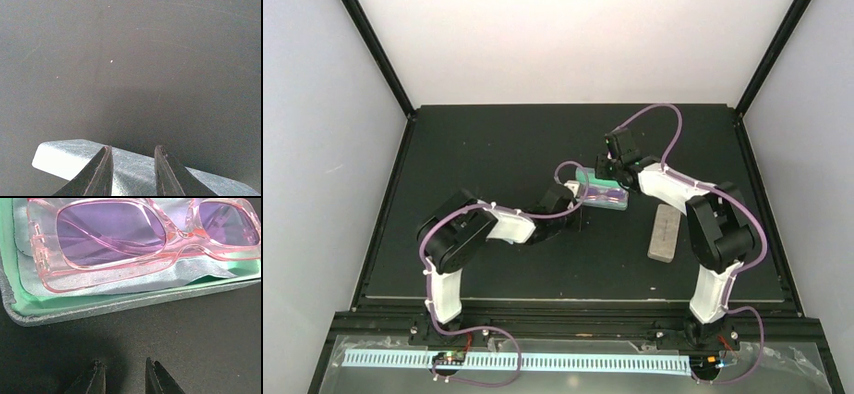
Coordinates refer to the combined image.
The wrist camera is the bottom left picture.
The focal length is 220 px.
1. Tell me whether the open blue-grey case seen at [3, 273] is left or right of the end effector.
For alignment with the open blue-grey case seen at [3, 273], the direction of travel is left.
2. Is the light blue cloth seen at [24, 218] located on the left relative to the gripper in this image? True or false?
True.
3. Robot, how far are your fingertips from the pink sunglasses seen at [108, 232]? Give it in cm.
The distance separating the pink sunglasses seen at [108, 232] from the fingertips is 6.3 cm.
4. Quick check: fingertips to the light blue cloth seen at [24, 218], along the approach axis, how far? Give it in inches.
Counting only the direction the gripper points, the light blue cloth seen at [24, 218] is ahead of the jaw tips by 1.0 in.
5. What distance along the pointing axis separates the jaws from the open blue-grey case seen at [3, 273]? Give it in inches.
Depth-wise, along the approach, the open blue-grey case seen at [3, 273] lies in front of the fingers by 0.2 in.
